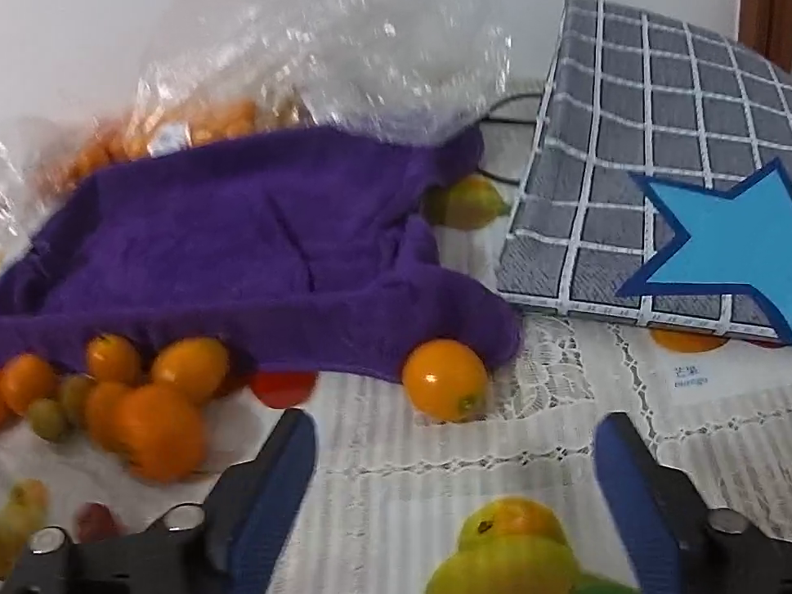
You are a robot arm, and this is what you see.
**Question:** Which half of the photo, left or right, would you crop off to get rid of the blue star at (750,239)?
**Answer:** Right

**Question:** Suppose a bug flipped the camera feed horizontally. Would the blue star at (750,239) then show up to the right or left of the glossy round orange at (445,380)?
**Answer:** Left

